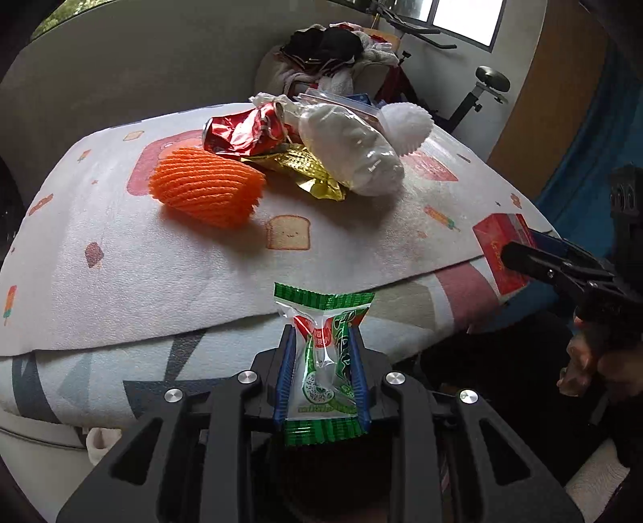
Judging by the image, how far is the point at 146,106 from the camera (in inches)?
28.01

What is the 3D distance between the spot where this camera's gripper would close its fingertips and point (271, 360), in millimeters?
41

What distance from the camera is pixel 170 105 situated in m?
0.799

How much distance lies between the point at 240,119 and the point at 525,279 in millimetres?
341

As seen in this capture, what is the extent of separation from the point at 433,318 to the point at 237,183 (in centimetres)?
19.4

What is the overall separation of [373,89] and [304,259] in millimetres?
1154

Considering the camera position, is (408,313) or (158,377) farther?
(408,313)

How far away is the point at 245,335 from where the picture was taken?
0.157 m

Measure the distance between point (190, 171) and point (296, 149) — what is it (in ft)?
0.470

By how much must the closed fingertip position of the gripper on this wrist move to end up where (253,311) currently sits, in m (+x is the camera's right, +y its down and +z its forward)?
(-0.046, -0.004, 0.035)

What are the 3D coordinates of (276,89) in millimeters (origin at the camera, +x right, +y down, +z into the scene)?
(-206, -843, 936)

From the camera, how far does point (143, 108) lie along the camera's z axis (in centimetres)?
70.4

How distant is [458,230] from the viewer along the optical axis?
262 mm

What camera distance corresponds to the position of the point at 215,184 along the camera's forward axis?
0.580 feet

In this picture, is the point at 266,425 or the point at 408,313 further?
the point at 408,313

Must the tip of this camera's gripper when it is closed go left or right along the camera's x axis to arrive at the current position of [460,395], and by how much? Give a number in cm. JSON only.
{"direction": "right", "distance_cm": 4.7}

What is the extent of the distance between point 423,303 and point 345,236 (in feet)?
0.301

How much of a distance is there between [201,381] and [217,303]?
0.057m

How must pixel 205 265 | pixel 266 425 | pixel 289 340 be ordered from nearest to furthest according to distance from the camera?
pixel 266 425
pixel 289 340
pixel 205 265

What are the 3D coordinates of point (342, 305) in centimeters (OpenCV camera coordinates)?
(1.2, 2.0, 12.8)

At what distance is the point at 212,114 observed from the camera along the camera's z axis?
1.291ft

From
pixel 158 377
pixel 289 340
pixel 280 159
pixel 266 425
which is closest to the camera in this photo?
pixel 266 425

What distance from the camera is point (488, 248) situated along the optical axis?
0.455ft

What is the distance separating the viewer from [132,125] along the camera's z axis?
1.165ft

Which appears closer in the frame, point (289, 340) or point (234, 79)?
point (289, 340)

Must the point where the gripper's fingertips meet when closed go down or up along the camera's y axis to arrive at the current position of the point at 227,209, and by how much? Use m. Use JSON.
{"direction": "up", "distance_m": 0.079}

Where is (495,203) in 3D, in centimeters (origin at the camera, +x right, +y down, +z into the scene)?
(30.1, -10.9, 33.6)
